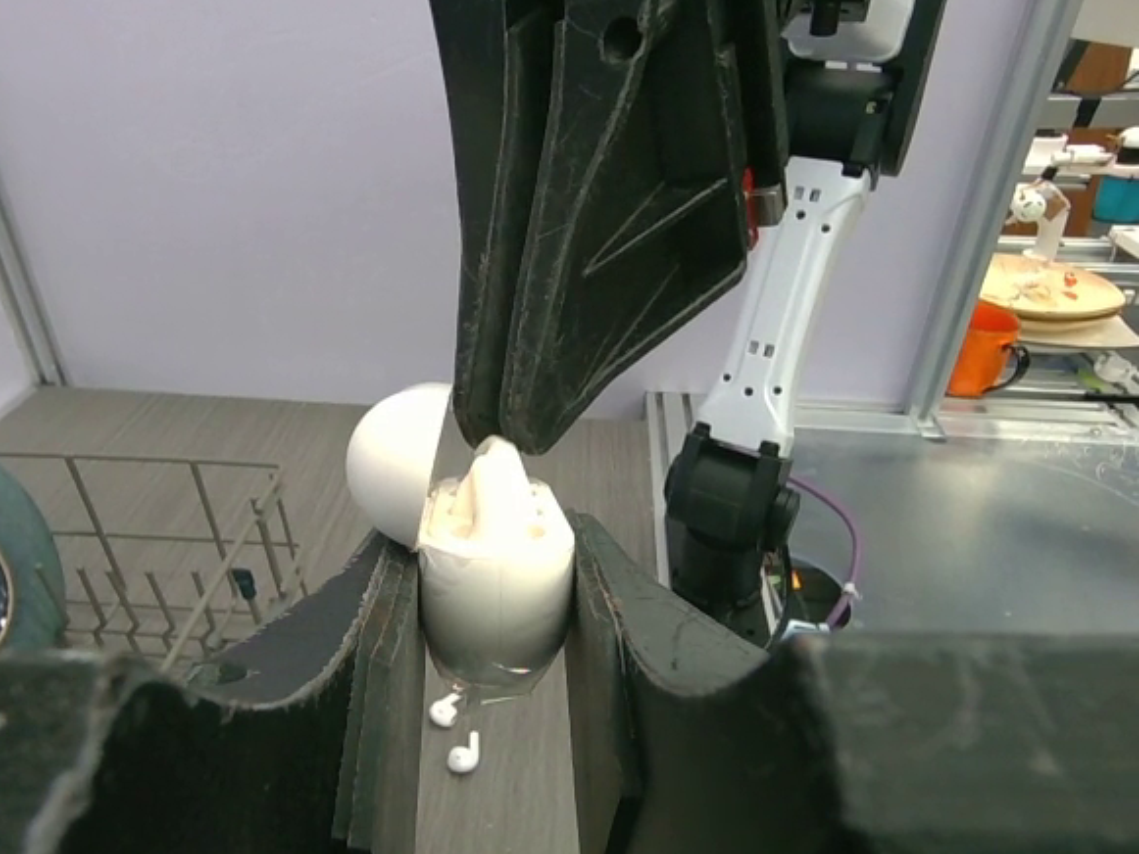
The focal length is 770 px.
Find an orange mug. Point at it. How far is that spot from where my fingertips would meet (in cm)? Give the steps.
Where the fingertips would meet: pixel (496, 525), depth ~ 14.9 cm
Orange mug: pixel (992, 333), depth ~ 81.7 cm
Ahead = object depth - fingertip depth = 81.7 - 14.9 = 66.8 cm
Right of the fingertips ~ 51.7 cm
Down from the fingertips ~ -12.2 cm
Straight-line distance = sqrt(ahead**2 + right**2 + down**2) = sqrt(66.8**2 + 51.7**2 + (-12.2)**2) = 85.3 cm
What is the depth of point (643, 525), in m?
0.685
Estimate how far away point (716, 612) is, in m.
0.575
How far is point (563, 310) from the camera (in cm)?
14.4
